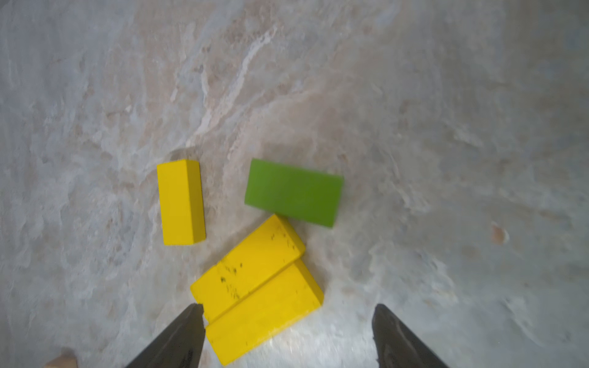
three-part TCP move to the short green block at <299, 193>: right by 0.8 cm, then up by 3.0 cm, then forward by 5.4 cm
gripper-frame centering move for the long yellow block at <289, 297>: right by 0.2 cm, then down by 2.8 cm
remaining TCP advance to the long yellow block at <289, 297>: 3.0 cm
